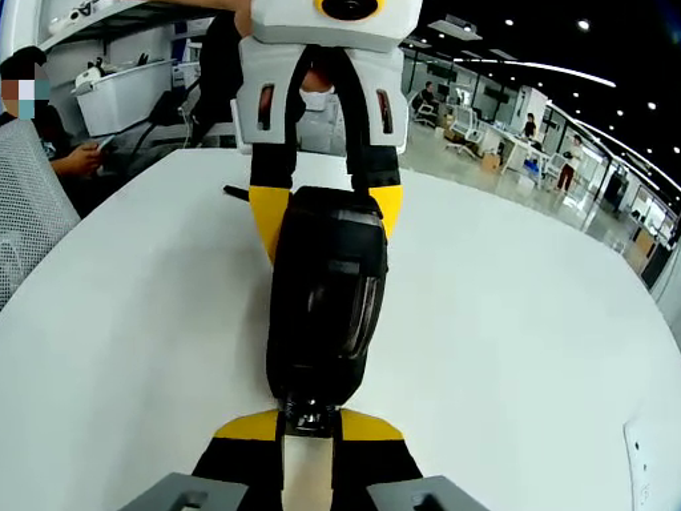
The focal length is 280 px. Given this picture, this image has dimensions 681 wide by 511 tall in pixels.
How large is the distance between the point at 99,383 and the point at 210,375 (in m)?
0.069

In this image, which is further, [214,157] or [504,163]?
[504,163]

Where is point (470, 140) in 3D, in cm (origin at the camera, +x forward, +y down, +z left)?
(408.4, -192.5, -219.9)

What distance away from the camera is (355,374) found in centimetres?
11.4

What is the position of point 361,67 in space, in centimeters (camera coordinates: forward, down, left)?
(13.2, -10.5, -1.4)

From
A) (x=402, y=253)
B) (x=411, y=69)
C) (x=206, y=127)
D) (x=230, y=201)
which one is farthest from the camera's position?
(x=411, y=69)

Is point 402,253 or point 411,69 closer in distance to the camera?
point 402,253

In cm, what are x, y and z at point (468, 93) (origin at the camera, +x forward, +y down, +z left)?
(462.8, -328.8, -268.6)

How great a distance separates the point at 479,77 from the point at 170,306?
6.348 metres

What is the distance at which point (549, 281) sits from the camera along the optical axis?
266mm

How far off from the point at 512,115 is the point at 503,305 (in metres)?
6.164

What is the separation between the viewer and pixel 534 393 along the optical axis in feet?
0.482

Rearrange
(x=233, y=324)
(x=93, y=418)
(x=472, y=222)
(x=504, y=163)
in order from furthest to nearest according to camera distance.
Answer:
1. (x=504, y=163)
2. (x=472, y=222)
3. (x=233, y=324)
4. (x=93, y=418)

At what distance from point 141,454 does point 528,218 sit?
56.1 centimetres

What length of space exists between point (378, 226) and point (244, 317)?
0.101 meters

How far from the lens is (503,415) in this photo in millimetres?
132

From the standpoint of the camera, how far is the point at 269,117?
13.0cm

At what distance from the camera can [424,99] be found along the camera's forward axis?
15.484 feet

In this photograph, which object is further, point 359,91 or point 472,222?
point 472,222

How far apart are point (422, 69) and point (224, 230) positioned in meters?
6.058

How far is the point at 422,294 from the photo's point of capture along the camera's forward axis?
0.674ft

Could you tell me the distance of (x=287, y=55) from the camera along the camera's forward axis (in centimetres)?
12.1

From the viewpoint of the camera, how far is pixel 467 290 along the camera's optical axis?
0.220 meters
